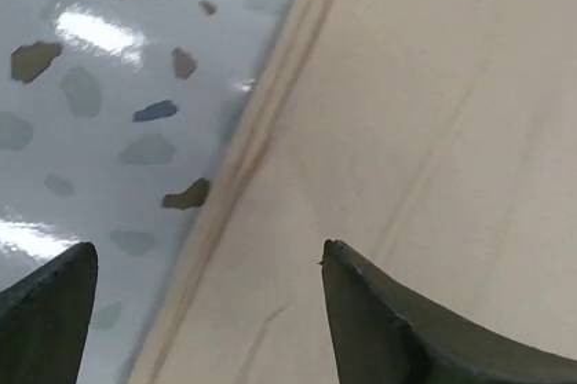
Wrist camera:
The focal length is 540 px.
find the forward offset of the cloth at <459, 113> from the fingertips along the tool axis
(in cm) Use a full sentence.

Ignoring sideways offset, the cloth at <459, 113> is ahead of the fingertips along the tool axis by 7.0 cm.

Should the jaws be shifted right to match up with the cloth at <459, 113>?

Yes

